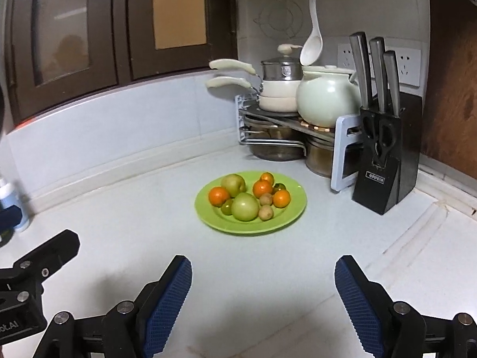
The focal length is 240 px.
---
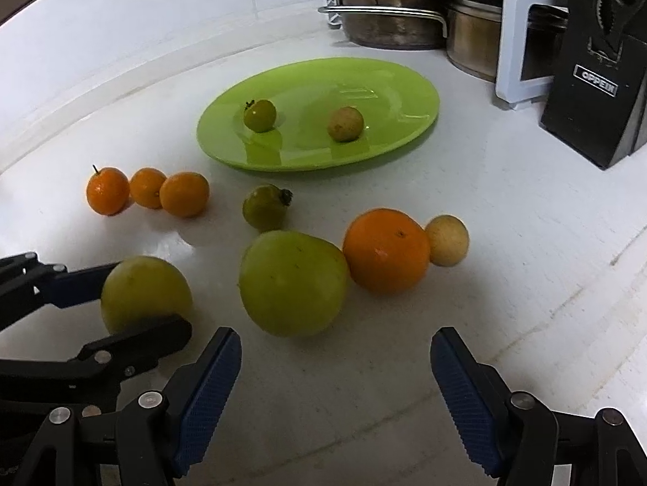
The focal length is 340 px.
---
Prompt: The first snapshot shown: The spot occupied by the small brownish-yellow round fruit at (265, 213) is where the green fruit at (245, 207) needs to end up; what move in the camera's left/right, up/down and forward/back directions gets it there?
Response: right 3.4 cm, down 1.0 cm, forward 0.4 cm

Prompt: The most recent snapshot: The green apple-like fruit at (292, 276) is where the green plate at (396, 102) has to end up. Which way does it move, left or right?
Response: left

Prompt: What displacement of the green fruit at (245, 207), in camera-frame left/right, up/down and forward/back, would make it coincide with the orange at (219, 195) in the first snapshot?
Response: left 5.2 cm, up 2.0 cm, forward 3.9 cm

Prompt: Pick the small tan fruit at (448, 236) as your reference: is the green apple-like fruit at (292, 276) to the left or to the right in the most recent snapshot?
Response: left

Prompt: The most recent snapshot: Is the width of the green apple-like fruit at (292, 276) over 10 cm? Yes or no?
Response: no

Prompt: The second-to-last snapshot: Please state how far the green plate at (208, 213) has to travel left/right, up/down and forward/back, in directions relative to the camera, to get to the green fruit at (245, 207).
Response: right 7.1 cm, up 1.2 cm, back 2.4 cm

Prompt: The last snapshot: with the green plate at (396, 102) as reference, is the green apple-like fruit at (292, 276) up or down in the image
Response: down

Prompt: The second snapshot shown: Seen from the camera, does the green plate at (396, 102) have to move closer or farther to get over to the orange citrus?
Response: closer

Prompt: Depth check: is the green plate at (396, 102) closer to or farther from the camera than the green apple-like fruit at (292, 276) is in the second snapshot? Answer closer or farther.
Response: farther

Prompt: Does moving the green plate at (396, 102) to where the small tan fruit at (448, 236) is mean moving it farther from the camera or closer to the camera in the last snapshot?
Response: closer

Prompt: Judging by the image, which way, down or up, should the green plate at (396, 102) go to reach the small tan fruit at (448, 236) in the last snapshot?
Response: down

